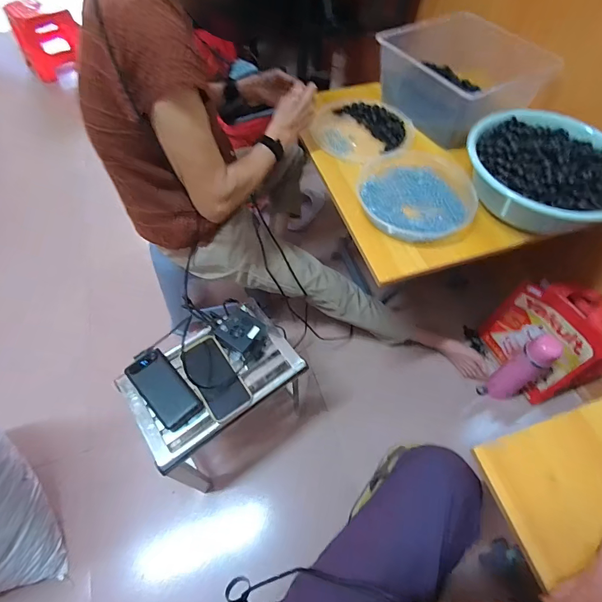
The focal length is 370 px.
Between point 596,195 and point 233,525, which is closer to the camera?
point 596,195

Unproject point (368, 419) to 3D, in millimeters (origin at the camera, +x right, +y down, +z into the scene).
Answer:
(192, 329, 1044)

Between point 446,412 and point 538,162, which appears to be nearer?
point 538,162

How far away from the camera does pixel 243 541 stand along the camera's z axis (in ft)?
2.847

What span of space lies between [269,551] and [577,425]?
27.58 inches

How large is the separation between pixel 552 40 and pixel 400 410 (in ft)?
3.112

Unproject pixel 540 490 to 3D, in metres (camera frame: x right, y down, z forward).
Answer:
(0.297, 0.233, 0.455)

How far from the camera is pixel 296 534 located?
88.4cm

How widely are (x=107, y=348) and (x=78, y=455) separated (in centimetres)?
51.1

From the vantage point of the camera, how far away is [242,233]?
80.7 cm

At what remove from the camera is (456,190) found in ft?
2.316

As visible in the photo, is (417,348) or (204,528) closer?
(204,528)

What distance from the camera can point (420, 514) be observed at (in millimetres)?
507

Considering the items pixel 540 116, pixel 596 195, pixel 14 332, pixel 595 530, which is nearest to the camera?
pixel 595 530

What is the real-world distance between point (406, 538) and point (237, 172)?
0.603 m

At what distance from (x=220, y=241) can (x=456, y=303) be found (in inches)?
30.36

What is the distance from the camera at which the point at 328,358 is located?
3.510 feet

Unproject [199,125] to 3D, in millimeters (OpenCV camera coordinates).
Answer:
(-151, -266, 552)

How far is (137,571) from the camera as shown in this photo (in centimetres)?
79.7

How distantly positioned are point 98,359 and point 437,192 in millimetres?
1208

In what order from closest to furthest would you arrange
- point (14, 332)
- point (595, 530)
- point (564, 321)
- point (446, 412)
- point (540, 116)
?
point (595, 530) < point (540, 116) < point (564, 321) < point (446, 412) < point (14, 332)

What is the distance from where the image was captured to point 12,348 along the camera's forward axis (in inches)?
46.93

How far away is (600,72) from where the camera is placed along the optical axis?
69.9 cm
